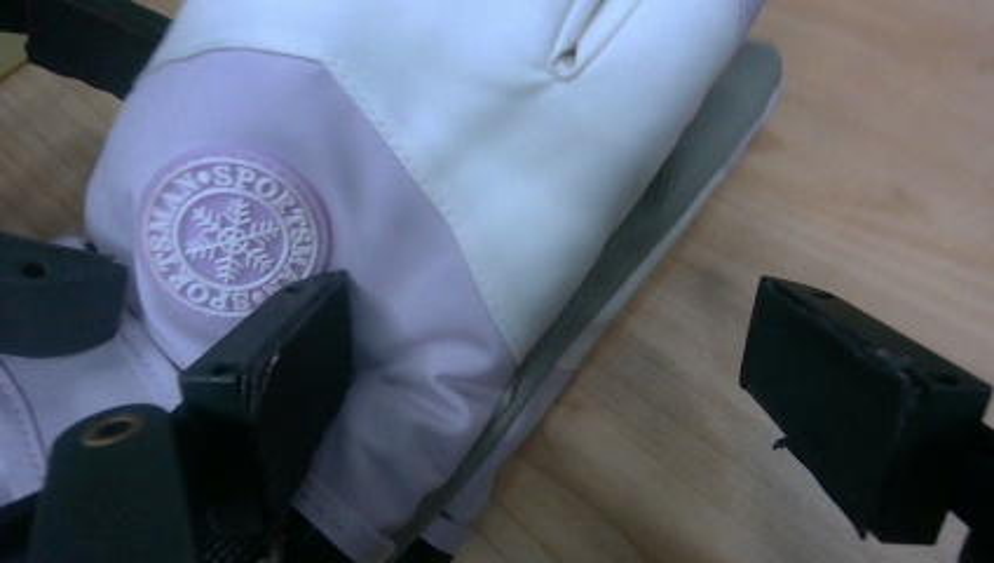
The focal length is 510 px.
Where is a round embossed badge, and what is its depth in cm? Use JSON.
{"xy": [233, 228], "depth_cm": 9.3}
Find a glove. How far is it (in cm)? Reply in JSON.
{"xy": [418, 146], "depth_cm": 9.3}
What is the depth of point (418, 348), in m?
0.096
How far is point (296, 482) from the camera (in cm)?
7.2
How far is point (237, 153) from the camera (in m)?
0.091
